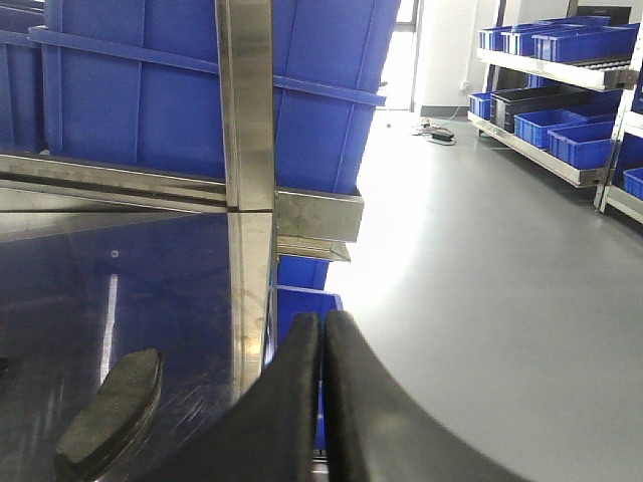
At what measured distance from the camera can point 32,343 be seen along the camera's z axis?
15.21 inches

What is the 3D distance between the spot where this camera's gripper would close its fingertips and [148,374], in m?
0.255

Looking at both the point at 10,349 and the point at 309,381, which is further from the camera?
the point at 10,349

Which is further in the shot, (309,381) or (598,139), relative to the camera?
(598,139)

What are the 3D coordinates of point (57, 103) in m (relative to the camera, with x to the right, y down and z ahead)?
(-0.359, -0.166, 0.680)

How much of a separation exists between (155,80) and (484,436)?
1.394m

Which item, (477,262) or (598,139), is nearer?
(477,262)

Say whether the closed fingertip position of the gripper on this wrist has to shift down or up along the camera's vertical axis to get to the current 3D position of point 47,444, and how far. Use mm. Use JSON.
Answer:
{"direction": "down", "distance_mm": 100}

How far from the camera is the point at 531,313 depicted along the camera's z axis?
2124mm

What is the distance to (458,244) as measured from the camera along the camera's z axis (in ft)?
8.903

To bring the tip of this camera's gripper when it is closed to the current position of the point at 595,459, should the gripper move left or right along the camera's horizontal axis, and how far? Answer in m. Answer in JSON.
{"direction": "right", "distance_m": 0.795}

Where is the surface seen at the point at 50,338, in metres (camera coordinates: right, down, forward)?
(-0.212, 0.089, 0.392)

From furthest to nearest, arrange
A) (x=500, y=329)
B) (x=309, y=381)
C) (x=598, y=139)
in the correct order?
(x=598, y=139) > (x=500, y=329) > (x=309, y=381)

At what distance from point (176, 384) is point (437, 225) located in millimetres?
2713

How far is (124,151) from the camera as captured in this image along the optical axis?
710 millimetres

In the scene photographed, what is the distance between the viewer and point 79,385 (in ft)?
1.128

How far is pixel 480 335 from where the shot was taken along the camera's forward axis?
6.502 ft

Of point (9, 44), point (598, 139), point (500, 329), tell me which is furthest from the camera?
point (598, 139)

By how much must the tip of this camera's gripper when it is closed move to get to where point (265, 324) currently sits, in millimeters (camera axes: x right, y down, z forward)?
(-48, 55, 304)

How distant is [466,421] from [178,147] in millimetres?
1312

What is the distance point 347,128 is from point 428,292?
166.3 centimetres

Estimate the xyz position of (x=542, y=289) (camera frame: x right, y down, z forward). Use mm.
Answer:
(1019, 296, 2301)

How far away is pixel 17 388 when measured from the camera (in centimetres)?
34.0

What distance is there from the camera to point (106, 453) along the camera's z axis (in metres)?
0.284

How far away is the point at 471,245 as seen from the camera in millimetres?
2703

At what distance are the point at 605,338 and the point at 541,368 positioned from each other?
36.5 cm

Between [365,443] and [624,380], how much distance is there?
2059 millimetres
